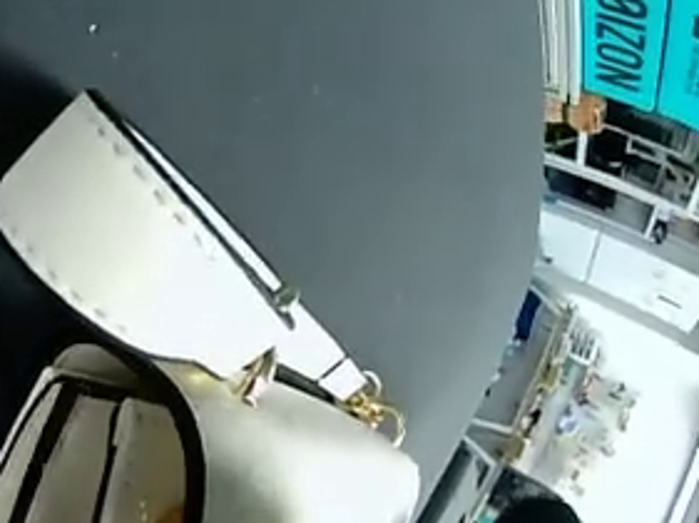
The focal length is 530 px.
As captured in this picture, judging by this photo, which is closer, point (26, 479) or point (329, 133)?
point (26, 479)

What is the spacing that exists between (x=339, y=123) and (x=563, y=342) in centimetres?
474.2

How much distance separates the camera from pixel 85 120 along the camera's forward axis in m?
0.073

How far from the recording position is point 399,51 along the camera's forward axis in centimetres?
19.6

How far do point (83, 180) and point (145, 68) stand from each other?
0.037 meters

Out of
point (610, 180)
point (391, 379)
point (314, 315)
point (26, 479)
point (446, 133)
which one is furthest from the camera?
point (610, 180)

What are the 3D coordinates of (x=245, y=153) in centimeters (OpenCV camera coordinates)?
(-2.6, -2.9, 13.4)

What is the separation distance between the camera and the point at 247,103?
130 millimetres

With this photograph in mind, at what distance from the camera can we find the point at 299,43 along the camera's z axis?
0.142 m

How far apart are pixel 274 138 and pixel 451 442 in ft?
1.818

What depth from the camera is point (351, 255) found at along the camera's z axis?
0.204 metres

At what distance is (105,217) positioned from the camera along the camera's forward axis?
0.253 ft

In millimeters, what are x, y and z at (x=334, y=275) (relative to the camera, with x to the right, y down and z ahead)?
(-6, 5, 198)

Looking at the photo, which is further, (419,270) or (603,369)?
(603,369)

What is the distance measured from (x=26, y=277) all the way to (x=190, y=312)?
0.033m

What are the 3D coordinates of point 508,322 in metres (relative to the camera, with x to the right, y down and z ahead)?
(0.217, 0.071, 0.688)

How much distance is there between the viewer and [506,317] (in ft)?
2.121

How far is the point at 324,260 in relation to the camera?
18.7cm

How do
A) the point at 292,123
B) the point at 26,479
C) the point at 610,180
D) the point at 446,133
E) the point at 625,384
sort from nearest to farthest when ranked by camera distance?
the point at 26,479 < the point at 292,123 < the point at 446,133 < the point at 610,180 < the point at 625,384

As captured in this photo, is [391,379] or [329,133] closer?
[329,133]

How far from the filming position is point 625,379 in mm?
4463

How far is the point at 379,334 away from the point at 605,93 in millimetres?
892

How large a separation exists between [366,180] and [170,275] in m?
0.123
